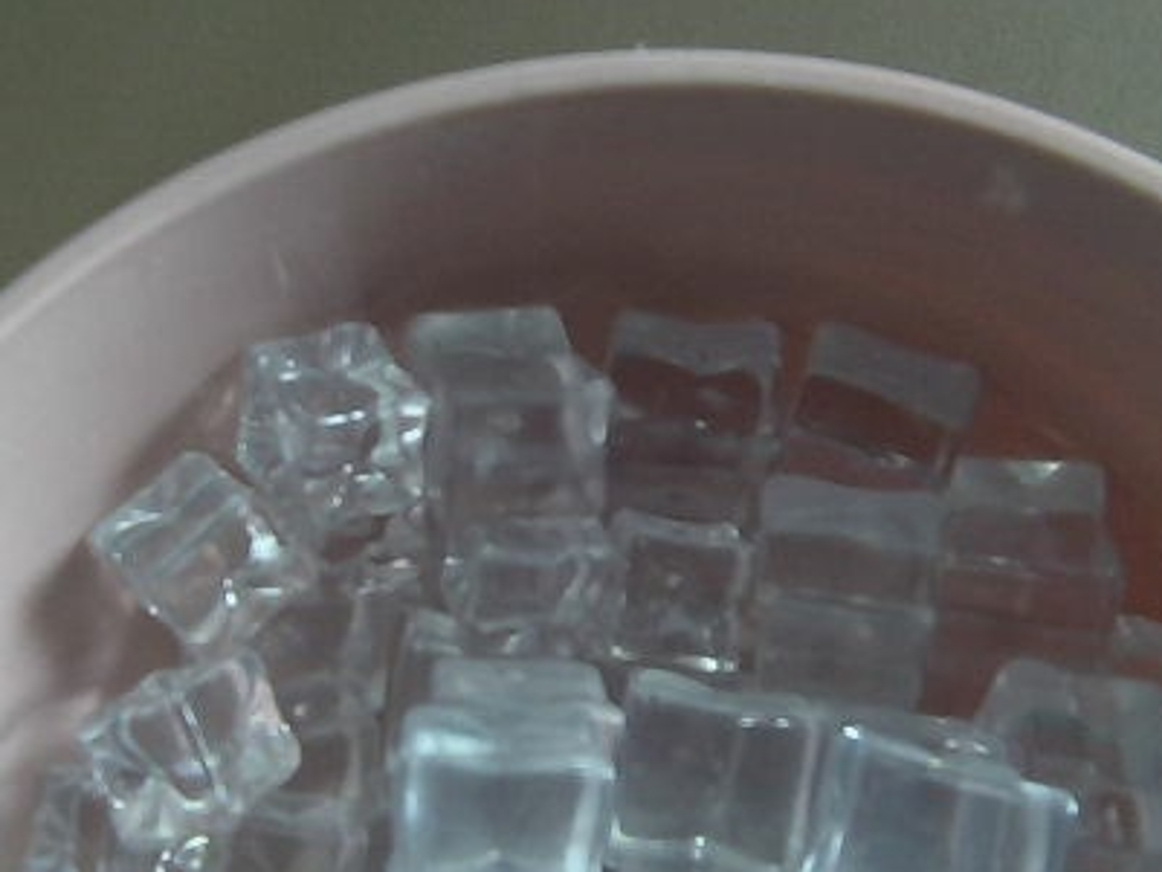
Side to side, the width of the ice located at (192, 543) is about 2 cm.
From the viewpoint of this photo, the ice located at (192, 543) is 17 cm away.
